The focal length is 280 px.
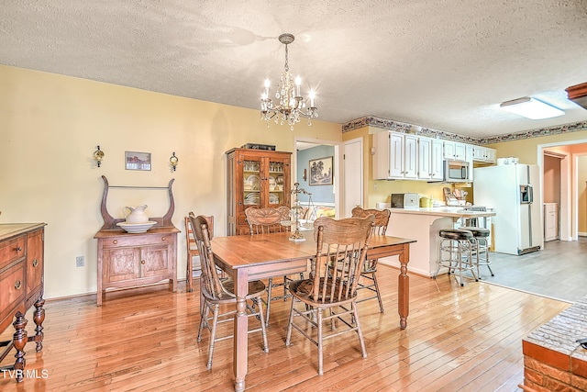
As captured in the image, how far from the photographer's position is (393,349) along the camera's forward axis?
2.08 m

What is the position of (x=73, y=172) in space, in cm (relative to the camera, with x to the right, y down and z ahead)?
(-248, -27, 313)

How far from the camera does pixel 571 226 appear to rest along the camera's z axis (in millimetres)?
6711

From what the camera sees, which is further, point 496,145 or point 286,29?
point 496,145

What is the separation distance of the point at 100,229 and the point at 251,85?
2.48 m

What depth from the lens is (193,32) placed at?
226 centimetres

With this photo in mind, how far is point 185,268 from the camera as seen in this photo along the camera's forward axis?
147 inches

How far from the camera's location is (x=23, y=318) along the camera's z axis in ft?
5.70

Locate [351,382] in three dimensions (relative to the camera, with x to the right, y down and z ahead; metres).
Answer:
(0.36, 1.15, 1.71)

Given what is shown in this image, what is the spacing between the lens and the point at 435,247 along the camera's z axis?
3.91 m

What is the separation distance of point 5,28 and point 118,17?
988mm

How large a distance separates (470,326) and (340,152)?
352 centimetres

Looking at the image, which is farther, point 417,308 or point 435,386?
point 417,308

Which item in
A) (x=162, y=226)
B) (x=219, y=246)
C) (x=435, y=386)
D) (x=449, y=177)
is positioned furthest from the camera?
(x=449, y=177)

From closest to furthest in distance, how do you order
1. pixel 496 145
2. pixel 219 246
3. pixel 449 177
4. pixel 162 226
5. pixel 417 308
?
pixel 219 246, pixel 417 308, pixel 162 226, pixel 449 177, pixel 496 145

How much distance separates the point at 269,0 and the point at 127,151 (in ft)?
8.32

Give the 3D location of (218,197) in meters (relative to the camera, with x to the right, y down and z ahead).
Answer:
(-1.08, 0.03, 3.99)

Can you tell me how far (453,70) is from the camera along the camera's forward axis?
116 inches

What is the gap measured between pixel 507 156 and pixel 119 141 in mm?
7414

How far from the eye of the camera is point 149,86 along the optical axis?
340 cm

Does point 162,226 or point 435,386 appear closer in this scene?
point 435,386

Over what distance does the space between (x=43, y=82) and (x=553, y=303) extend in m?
5.90

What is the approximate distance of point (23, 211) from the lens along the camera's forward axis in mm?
2914
